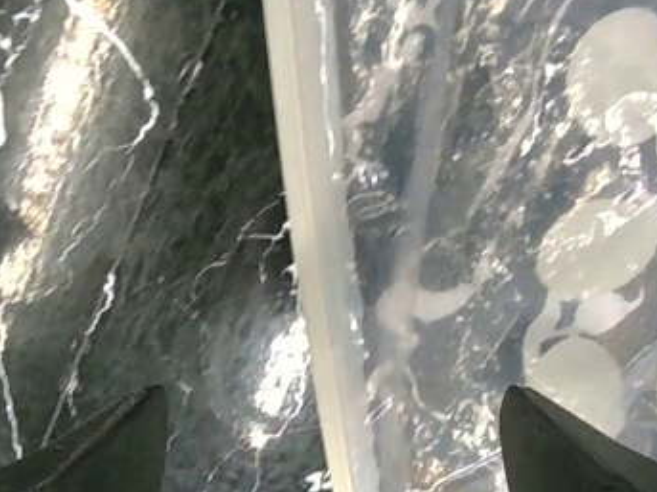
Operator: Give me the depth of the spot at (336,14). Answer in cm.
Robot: Around 18.3 cm
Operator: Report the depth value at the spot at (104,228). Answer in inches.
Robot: Around 7.8 in
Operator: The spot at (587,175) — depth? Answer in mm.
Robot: Around 189 mm
